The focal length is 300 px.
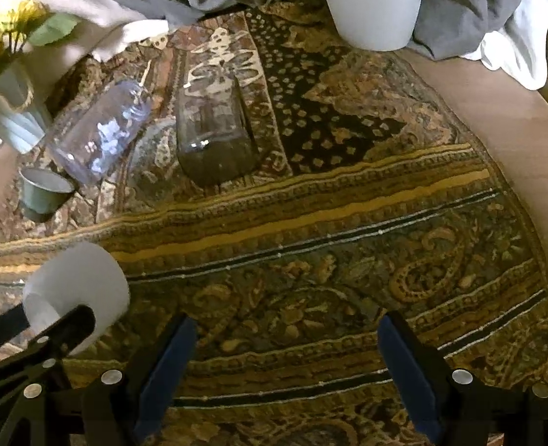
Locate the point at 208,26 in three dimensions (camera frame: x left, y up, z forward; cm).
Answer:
(11.1, 33.1, 42.0)

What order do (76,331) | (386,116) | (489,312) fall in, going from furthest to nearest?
(386,116) > (489,312) > (76,331)

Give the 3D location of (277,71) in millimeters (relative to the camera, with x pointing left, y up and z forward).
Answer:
(-3, 186, 337)

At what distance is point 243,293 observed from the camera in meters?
0.204

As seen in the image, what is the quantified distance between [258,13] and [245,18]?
24 mm

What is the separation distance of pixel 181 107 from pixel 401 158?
0.199m

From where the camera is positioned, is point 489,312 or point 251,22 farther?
point 251,22

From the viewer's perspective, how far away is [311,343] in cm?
17.8

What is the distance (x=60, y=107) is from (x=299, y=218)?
0.550 metres

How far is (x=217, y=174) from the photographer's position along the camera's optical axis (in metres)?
0.243

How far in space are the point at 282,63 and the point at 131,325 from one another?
0.334 meters

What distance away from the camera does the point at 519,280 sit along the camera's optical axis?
0.536 feet

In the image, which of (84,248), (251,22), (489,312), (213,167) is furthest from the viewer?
(251,22)

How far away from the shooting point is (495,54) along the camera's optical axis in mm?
276

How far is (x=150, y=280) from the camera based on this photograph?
22.3 centimetres

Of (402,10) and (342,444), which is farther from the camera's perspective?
(402,10)

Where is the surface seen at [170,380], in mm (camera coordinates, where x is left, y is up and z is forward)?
(33, -49, 82)

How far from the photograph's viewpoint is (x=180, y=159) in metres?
0.226

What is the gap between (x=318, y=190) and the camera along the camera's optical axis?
0.235 m

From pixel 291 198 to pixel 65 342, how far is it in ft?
0.613

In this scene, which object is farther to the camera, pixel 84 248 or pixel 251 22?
pixel 251 22

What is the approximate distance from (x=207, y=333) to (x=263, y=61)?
33.2cm

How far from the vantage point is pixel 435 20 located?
11.06 inches
